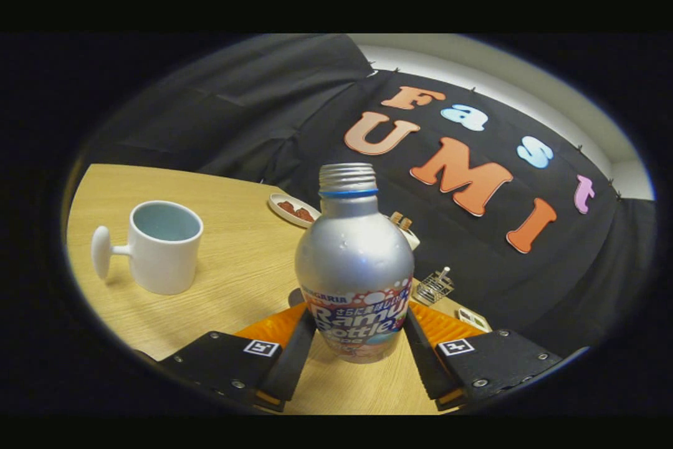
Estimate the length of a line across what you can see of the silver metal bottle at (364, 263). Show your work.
Physical size ~ 6.4 cm
Edges: (295, 252), (413, 272)
Apparent size = sqrt((413 - 295)**2 + (272 - 252)**2) = 120 px
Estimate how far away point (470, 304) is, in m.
0.749
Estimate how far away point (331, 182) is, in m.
0.094
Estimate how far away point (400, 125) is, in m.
0.754
